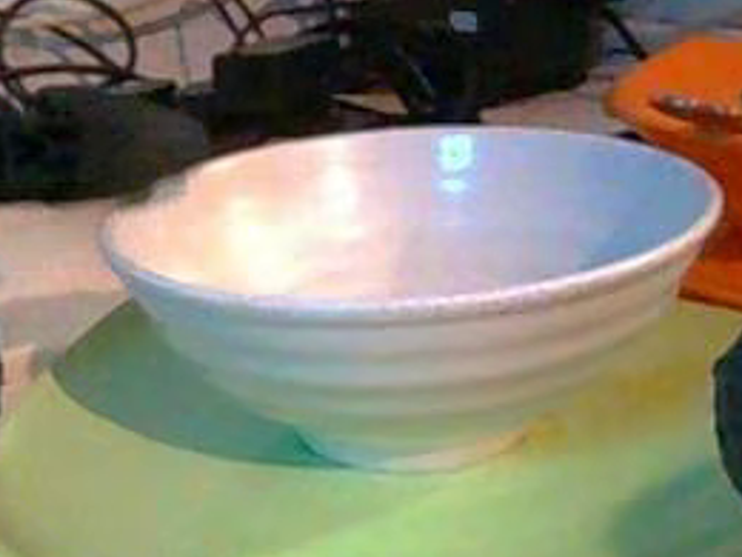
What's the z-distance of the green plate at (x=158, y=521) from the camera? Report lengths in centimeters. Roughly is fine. around 28 centimeters
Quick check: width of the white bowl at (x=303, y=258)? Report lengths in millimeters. around 124 millimeters
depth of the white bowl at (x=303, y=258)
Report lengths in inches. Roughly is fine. around 14 inches
